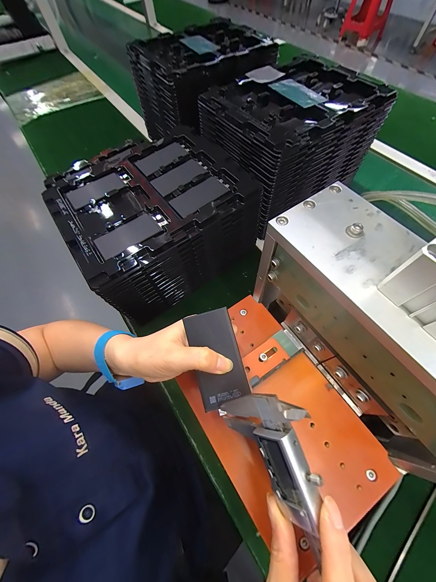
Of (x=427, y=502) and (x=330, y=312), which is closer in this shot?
(x=330, y=312)

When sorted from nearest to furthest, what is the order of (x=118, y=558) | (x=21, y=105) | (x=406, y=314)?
(x=406, y=314) → (x=118, y=558) → (x=21, y=105)

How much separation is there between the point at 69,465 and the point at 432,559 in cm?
41.1

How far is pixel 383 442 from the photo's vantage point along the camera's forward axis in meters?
0.229

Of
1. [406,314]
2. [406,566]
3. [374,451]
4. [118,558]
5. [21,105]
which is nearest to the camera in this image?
[406,314]

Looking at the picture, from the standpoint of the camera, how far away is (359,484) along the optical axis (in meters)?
0.208

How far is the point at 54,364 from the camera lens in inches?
13.00

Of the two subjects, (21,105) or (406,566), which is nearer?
(406,566)

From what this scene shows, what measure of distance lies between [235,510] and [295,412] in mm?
264

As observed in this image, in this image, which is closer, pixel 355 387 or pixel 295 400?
pixel 355 387

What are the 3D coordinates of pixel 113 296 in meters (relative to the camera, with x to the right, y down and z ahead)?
(-0.142, 0.008, 0.304)

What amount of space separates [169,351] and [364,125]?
0.482 meters

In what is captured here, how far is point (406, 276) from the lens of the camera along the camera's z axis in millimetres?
129

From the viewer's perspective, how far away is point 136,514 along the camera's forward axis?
202 mm

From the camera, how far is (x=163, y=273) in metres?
0.326

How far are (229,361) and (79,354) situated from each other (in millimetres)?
219

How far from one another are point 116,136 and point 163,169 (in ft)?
2.899

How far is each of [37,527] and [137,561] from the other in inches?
3.26

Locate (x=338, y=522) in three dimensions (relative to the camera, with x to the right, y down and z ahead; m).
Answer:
(0.071, 0.136, 0.131)

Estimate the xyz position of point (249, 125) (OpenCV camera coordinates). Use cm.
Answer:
(4.8, -25.3, 34.3)

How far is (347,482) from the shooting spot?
0.210 meters

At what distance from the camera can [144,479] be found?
230mm

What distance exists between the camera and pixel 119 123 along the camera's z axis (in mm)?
932
